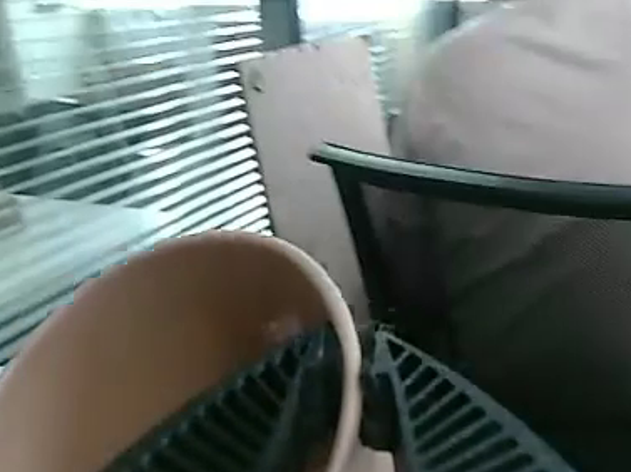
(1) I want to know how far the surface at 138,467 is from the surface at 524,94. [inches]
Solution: 30.2 inches
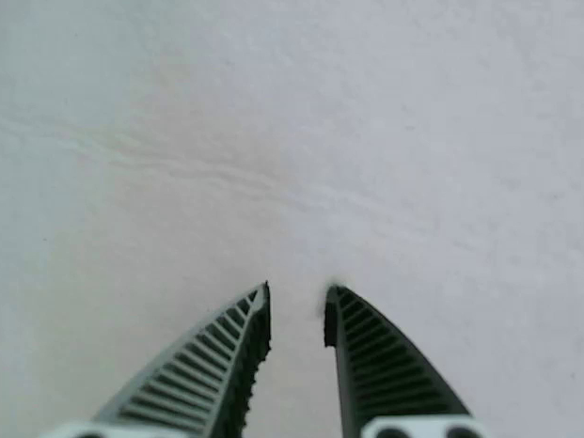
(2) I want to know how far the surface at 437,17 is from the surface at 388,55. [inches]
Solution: 0.9 inches
